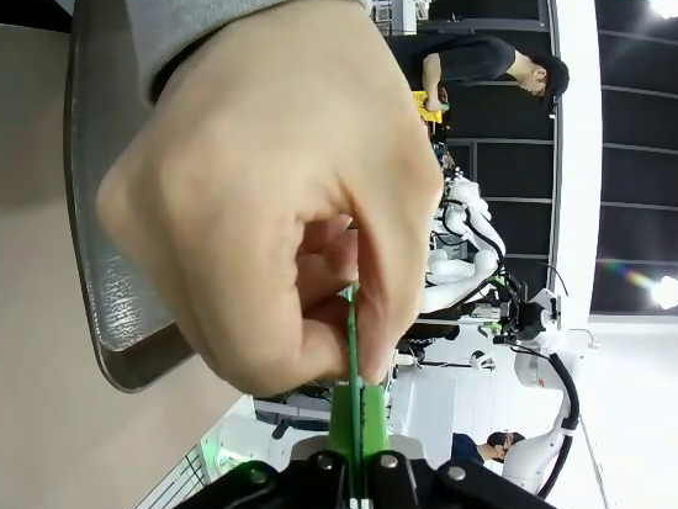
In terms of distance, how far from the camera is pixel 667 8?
3.225 m

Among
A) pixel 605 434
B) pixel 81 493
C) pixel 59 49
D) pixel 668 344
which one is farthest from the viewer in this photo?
pixel 668 344

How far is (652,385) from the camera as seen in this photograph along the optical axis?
3397 millimetres

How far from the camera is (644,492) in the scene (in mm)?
2436

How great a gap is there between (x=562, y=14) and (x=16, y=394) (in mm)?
5128

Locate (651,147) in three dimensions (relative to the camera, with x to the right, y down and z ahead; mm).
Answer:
(3371, -1212, 3902)

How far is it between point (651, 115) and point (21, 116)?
5.239 m

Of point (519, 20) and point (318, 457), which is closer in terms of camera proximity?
point (318, 457)

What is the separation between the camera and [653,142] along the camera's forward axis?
3883 millimetres

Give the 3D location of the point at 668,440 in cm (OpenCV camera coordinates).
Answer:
(277.0, 154.8, 277.2)

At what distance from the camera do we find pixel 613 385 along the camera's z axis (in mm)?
3559

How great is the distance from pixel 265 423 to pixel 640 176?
188.06 inches

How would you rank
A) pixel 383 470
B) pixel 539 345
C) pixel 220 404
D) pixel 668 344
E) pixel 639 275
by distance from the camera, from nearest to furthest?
1. pixel 383 470
2. pixel 220 404
3. pixel 539 345
4. pixel 668 344
5. pixel 639 275

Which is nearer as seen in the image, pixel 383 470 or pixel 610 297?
pixel 383 470

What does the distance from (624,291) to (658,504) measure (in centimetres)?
272.2

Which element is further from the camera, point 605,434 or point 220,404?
point 605,434

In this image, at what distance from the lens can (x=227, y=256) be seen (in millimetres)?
108

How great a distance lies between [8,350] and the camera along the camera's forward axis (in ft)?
1.105

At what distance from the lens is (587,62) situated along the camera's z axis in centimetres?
388.0

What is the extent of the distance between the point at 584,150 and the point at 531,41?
129.8 cm

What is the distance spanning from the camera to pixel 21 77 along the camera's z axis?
0.333m

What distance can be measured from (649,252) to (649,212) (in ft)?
1.506

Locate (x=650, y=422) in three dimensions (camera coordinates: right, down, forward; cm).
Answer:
(271.2, 144.6, 301.4)
